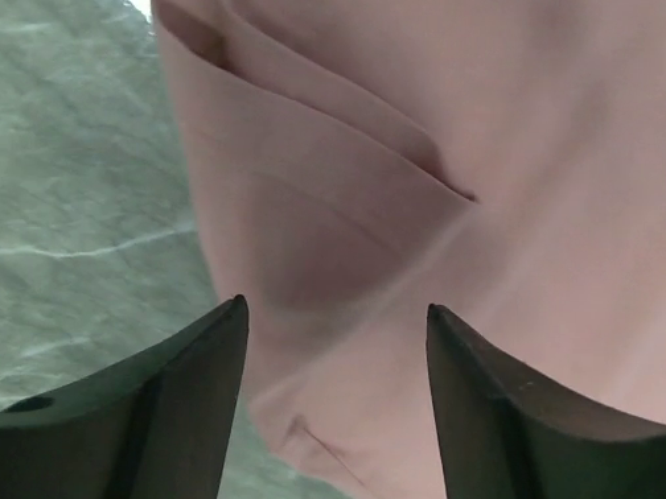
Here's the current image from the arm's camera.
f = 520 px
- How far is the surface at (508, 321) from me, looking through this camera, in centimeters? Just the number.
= 20.9
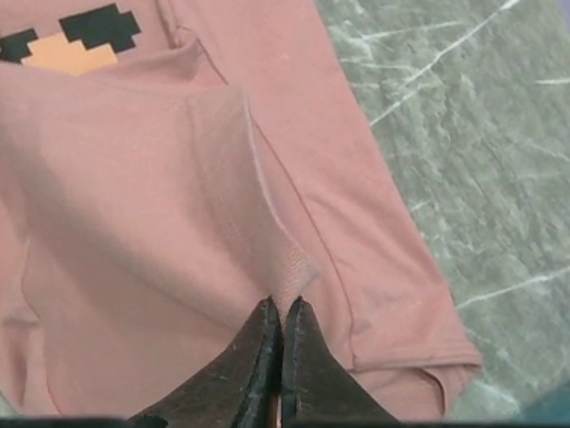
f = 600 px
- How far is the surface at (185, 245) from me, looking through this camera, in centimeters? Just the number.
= 19.6
